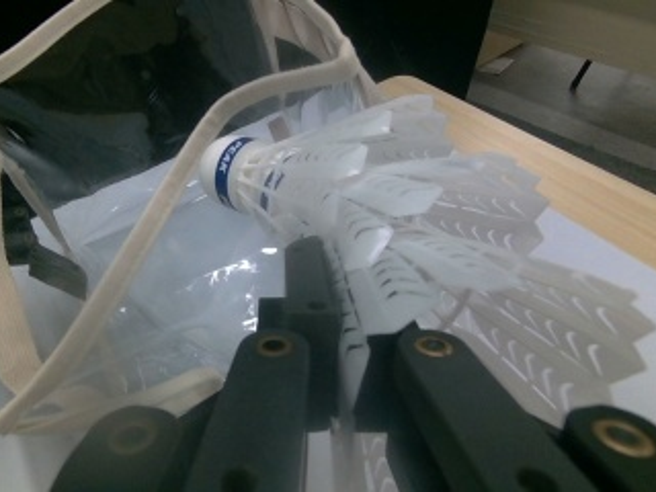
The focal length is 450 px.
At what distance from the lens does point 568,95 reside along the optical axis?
1.753 m

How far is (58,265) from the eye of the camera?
259mm

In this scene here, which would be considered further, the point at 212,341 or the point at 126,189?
the point at 126,189

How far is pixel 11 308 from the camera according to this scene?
218 mm

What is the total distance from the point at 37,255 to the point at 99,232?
15.3cm

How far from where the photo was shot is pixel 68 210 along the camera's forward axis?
0.436 metres

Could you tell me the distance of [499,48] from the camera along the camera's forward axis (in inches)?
77.49

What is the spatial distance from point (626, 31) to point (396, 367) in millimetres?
1640

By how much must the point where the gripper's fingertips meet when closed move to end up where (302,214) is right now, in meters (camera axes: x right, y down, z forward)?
(-0.007, -0.016, 0.029)

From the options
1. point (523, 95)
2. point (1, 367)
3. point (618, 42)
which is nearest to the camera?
point (1, 367)

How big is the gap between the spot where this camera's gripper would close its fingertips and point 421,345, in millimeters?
44

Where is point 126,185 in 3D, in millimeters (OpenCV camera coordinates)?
(-214, -64, 454)

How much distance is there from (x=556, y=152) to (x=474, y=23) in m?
0.912

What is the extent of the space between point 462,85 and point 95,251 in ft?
4.102

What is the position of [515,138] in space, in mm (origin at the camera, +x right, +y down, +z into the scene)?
(199, -115, 495)

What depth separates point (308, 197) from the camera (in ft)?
0.470

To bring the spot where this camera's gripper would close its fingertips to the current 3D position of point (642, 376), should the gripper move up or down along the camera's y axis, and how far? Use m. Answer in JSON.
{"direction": "down", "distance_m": 0.073}

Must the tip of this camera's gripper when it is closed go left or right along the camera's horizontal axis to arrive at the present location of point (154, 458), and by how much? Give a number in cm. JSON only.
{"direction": "left", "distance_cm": 1.8}

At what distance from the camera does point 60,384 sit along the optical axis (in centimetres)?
15.8

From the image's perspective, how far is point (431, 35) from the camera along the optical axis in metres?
1.247

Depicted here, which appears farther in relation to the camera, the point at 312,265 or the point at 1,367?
the point at 1,367

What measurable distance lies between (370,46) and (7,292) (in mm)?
1227

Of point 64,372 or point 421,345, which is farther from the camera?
point 64,372

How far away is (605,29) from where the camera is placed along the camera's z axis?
137.5 centimetres

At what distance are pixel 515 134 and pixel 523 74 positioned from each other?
1.601 meters

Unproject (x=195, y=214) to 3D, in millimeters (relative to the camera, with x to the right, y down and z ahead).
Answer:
(-124, -30, 409)

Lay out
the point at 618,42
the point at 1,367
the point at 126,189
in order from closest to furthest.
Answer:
the point at 1,367 < the point at 126,189 < the point at 618,42
